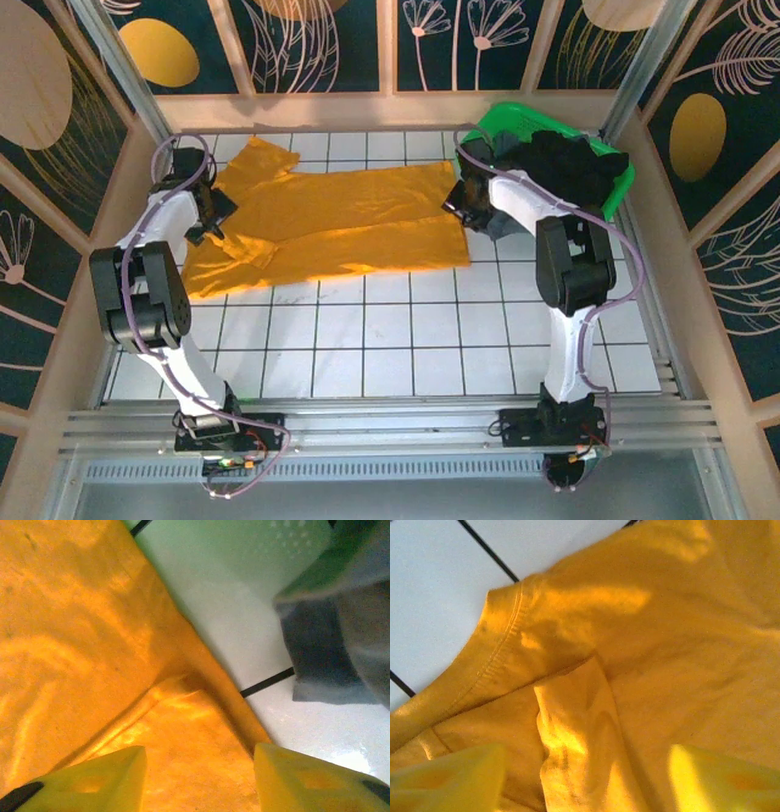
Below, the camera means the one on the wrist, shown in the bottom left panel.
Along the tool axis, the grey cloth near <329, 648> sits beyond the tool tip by 2.8 centimeters.
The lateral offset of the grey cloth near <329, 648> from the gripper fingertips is 5.6 centimeters right.
